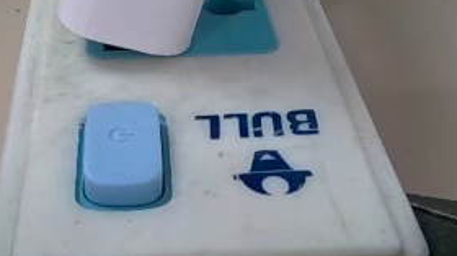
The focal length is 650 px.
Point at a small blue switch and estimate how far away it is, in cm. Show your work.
Location: (123, 152)
Edge pixels: (80, 154), (164, 154)
Apparent span = 164 − 80 = 84 px
Real span ≈ 1.1 cm
Distance from the camera = focal length × real span / apparent span = 650 × 1.1 / 84 = 8.5 cm
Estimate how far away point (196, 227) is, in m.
0.080
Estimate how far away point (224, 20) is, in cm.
11.4
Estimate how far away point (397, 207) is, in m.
0.082
